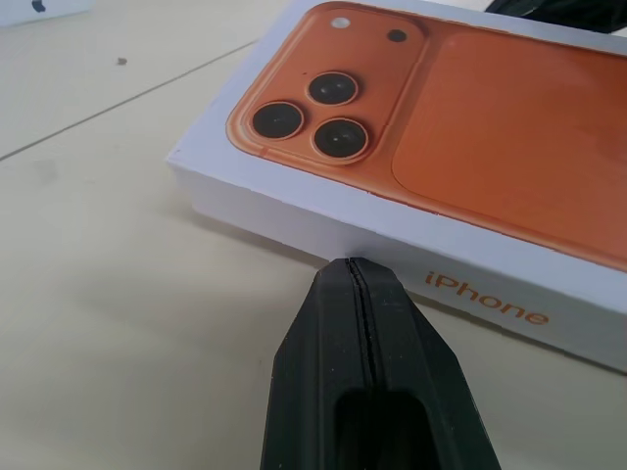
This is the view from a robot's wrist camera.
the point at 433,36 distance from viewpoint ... 12.1 cm
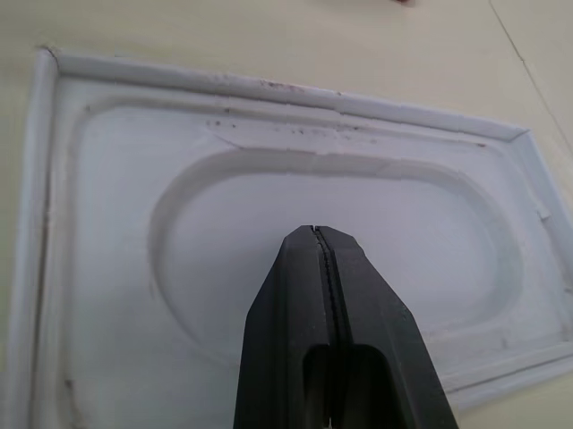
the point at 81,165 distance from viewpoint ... 8.7 cm
